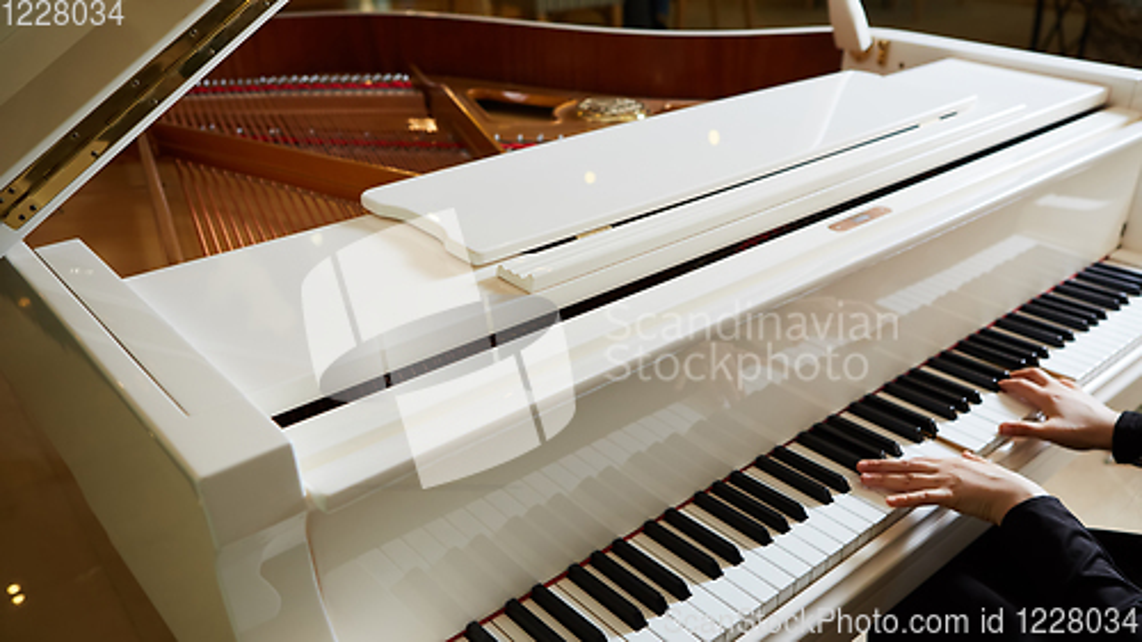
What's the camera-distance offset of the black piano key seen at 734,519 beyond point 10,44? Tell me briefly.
About 18.5 centimeters.
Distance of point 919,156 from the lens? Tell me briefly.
Around 134.6 centimeters.
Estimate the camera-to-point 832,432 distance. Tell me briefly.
It's 125.1 centimeters away.
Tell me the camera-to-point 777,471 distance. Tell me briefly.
Somewhere near 119.0 centimeters.
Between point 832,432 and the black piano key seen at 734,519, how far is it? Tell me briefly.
About 18.7 centimeters apart.
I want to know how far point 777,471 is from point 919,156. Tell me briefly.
Somewhere around 42.0 centimeters.
